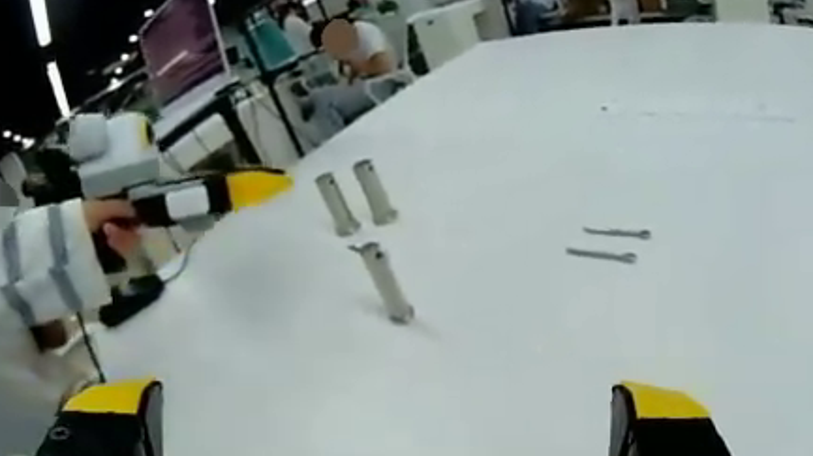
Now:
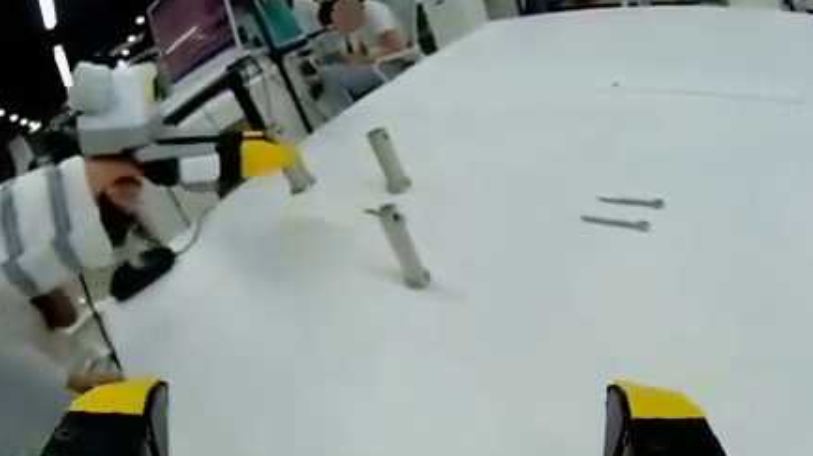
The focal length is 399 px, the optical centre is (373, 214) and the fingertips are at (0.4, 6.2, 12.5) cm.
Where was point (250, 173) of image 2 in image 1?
[238, 203]
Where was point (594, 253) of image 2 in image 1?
[580, 285]
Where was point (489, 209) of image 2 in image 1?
[473, 242]
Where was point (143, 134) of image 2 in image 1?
[136, 174]
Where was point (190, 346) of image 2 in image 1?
[179, 371]
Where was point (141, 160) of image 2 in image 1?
[133, 198]
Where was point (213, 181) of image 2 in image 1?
[201, 214]
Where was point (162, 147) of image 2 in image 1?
[153, 187]
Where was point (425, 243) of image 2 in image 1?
[409, 277]
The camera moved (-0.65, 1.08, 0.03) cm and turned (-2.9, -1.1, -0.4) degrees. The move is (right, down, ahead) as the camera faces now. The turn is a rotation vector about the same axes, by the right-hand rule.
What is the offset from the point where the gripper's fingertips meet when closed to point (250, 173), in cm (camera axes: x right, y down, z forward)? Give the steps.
Same point in image 1: (238, 203)
Lens distortion: small
Without the rotation = (238, 203) rotated by (2.9, 1.1, 0.4) degrees = (246, 182)
Disparity in y = 182 − 173 = 9 px, too small to triangulate
Estimated depth ≈ 30.8 cm
Right of the camera ≈ -9.9 cm
Down from the camera ≈ -3.3 cm
Offset = (right, down, depth) − fingertips = (-9.9, -3.3, 30.8) − (0.4, 6.2, 12.5) = (-10.3, -9.5, 18.3) cm
Is that point where the fingertips would close? no
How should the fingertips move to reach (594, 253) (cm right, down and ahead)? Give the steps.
Same point in image 1: (580, 285)
Lens distortion: too large to triangulate
Estimated depth ≈ 23.0 cm
Right of the camera ≈ 14.4 cm
Down from the camera ≈ 2.5 cm
Offset = (right, down, depth) − fingertips = (14.4, 2.5, 23.0) − (0.4, 6.2, 12.5) = (14.0, -3.7, 10.5) cm
Is that point where the fingertips would close? no
